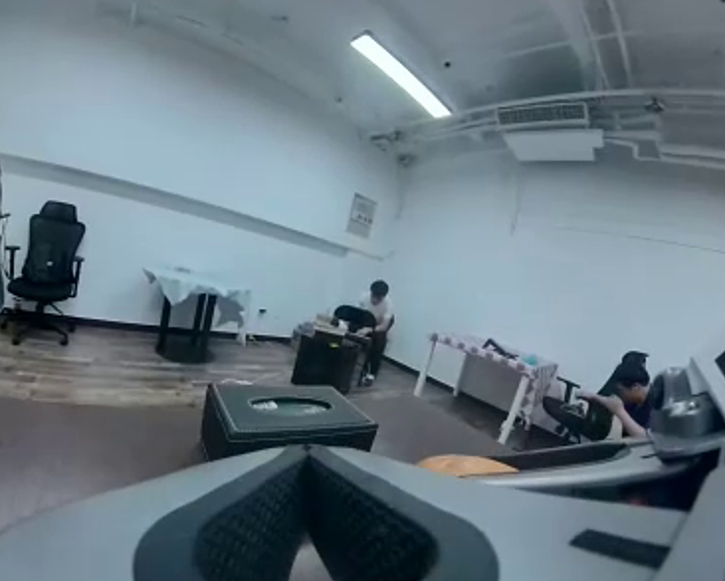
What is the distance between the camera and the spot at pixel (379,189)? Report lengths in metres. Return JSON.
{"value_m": 4.52}
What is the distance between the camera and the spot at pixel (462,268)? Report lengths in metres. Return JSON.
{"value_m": 3.97}
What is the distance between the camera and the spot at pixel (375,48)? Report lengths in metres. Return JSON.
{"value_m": 2.08}
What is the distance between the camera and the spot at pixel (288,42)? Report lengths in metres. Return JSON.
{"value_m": 2.68}
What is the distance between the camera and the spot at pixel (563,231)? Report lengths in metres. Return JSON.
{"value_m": 3.19}
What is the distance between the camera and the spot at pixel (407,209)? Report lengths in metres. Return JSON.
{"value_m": 4.66}
